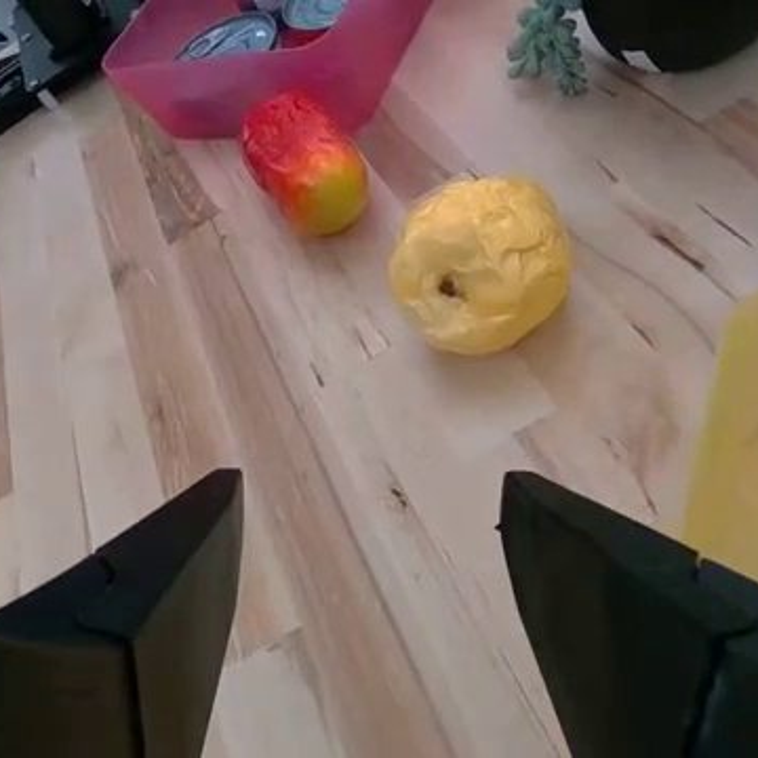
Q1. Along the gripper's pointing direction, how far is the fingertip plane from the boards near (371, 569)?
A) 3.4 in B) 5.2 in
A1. B)

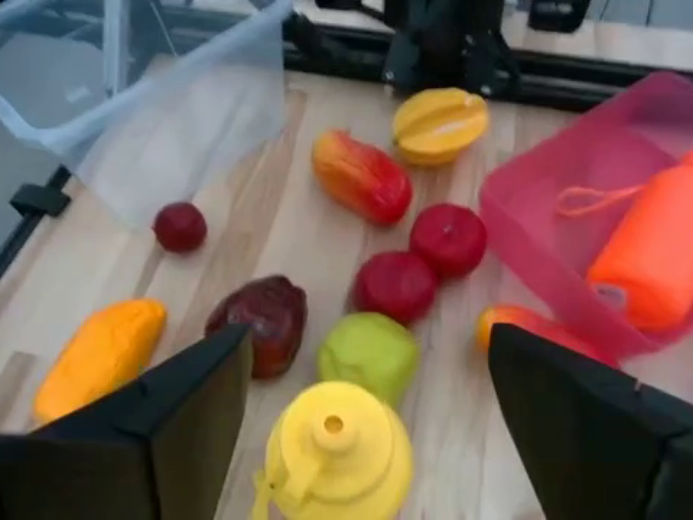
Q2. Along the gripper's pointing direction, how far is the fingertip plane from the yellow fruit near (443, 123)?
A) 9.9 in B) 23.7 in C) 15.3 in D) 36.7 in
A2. C)

